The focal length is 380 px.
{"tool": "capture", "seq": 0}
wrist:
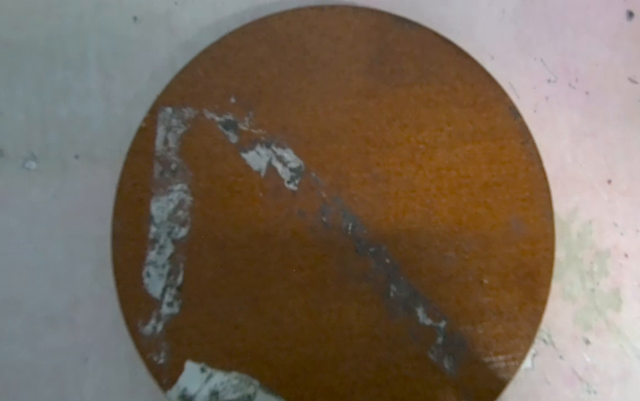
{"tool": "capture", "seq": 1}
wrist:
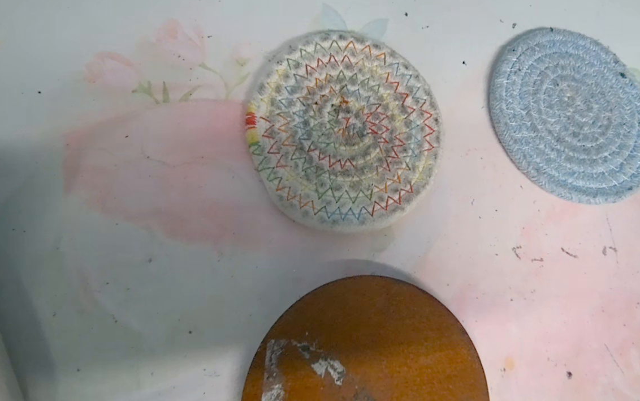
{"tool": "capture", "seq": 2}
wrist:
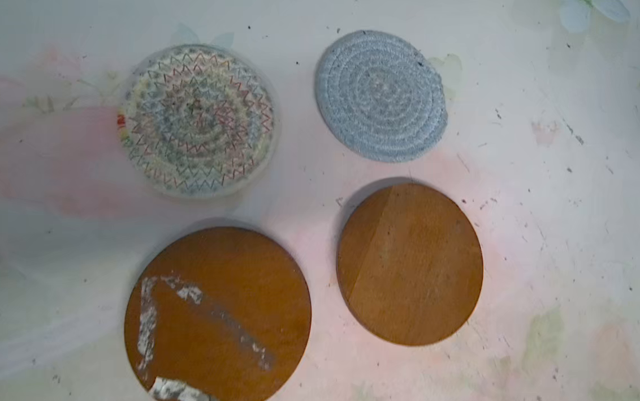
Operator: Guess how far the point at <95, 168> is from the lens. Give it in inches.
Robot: 10.8
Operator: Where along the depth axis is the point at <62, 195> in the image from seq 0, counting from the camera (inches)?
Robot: 4.2
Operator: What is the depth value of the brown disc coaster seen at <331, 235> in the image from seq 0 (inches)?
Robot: 3.8
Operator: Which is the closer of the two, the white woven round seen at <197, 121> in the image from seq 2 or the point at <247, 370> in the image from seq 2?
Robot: point at <247, 370> in the image from seq 2
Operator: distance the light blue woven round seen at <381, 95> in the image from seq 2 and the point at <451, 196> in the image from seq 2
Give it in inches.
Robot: 3.7
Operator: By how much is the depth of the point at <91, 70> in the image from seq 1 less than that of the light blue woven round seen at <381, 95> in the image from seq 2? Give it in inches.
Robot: 3.6
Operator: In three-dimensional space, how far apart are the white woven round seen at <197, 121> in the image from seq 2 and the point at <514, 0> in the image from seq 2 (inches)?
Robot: 12.0
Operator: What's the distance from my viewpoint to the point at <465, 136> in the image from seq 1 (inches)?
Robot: 8.3
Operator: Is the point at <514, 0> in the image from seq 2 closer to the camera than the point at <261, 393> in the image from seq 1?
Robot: No.
